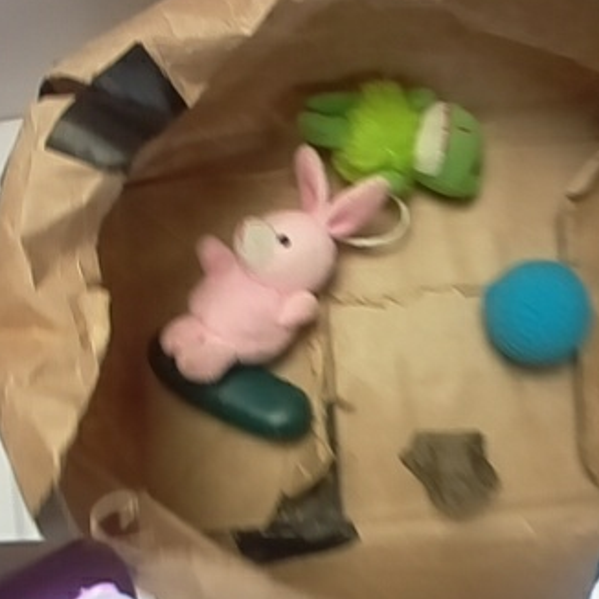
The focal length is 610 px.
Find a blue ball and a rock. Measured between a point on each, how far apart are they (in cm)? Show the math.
Blue ball: at (535, 315), depth ≈ 22.1 cm
Rock: at (449, 469), depth ≈ 23.0 cm
Offset in the image plane ≈ 6.5 cm
Depth offset = 23.0 − 22.1 = 0.9 cm
Distance = √(offset in the image plane² + depth offset²) = √(6.5² + 0.9²) = 6.6 cm
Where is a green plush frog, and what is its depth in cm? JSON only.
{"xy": [390, 138], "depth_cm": 23.9}
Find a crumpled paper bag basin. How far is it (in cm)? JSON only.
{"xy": [28, 304], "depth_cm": 16.4}
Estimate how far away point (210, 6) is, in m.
0.18
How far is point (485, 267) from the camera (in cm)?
25.9
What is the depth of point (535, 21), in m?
0.21
